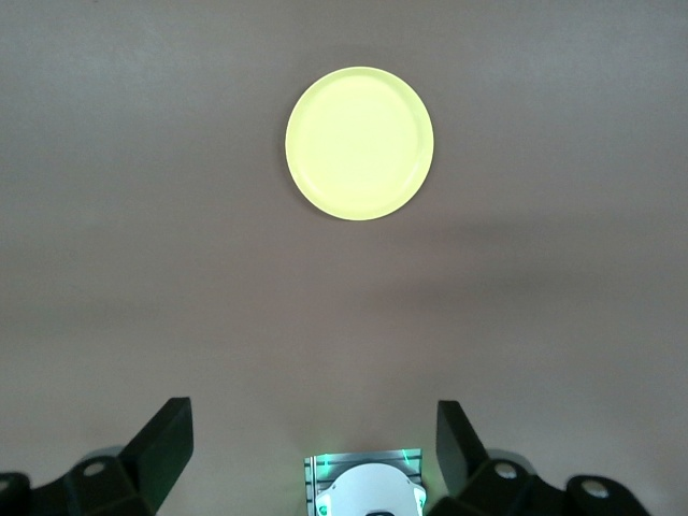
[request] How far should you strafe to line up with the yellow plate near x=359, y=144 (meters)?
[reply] 0.031 meters right.
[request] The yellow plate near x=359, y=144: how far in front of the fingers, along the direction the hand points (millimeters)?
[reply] 384 millimeters.
